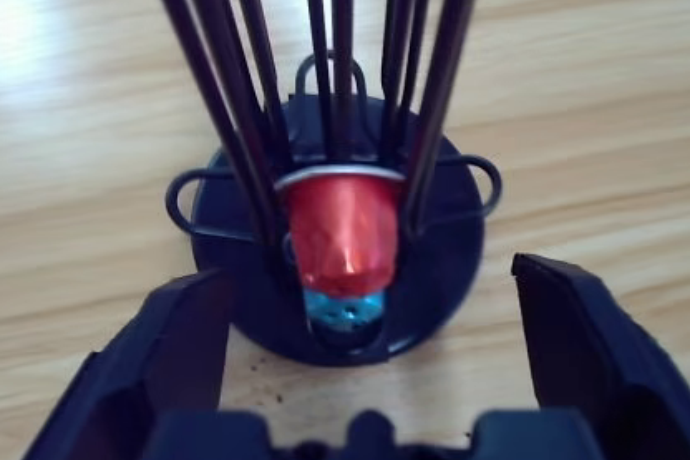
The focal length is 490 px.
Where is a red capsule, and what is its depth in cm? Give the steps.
Pixel: (340, 230)
Edge pixels: (340, 166), (340, 296)
Apparent size = 296 - 166 = 130 px
Real size ~ 3.2 cm
Distance from the camera = focal length * real size / apparent size = 490 * 3.2 / 130 = 12.1 cm
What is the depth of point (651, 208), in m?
0.202
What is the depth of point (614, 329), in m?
0.088
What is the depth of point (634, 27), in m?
0.227
